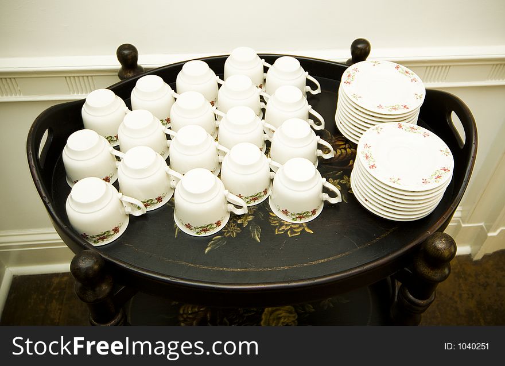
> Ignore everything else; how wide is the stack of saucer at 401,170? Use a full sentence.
The physical width of the stack of saucer at 401,170 comes out to 14.2cm.
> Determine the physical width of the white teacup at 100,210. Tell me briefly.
In reality, the white teacup at 100,210 is 10.8cm wide.
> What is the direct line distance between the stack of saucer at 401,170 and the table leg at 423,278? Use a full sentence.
The stack of saucer at 401,170 and the table leg at 423,278 sit about 15.4cm from each other.
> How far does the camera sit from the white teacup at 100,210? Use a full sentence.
From the lens, the white teacup at 100,210 is about 96.1cm away.
